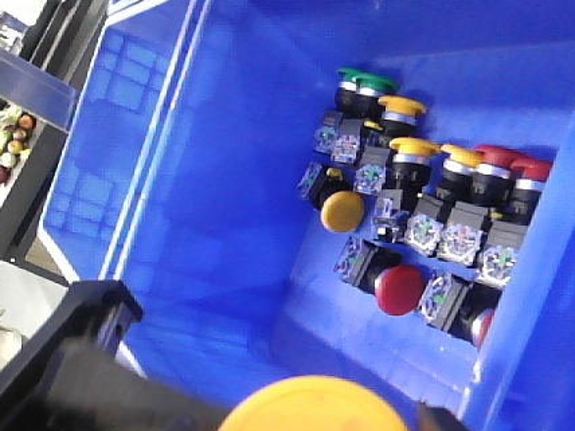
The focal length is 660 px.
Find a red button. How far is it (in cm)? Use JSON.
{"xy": [399, 289], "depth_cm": 45.3}
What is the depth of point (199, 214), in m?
0.584
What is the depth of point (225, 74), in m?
0.570
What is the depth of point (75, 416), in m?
0.192
